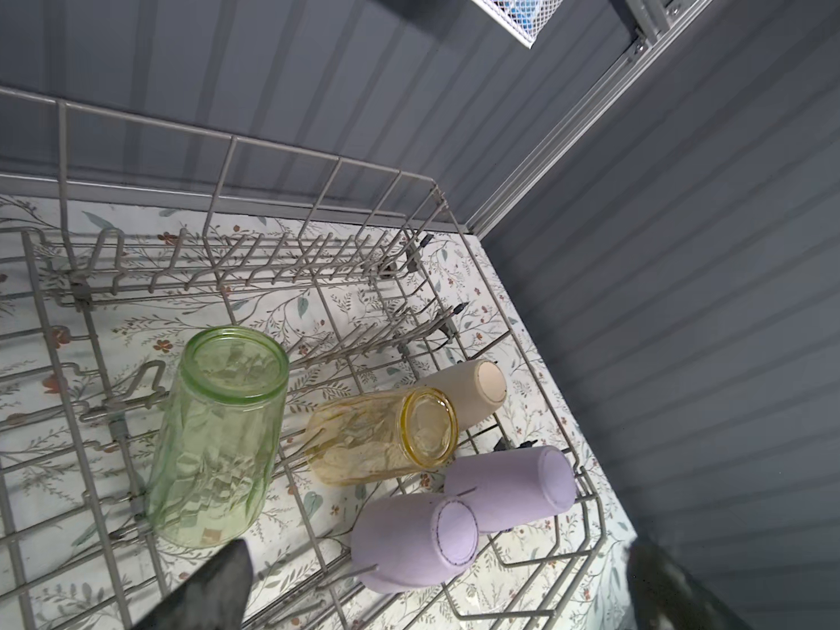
Question: Suppose the wrist-camera picture is spun 180 degrees. Of the beige cup at 470,382 or the lilac cup at 515,486, which ends up closer to the image's bottom?
Answer: The beige cup.

Question: Camera's-eye view: which sideways move, left or right, would risk hitting the lilac cup at 515,486?
Answer: Right.

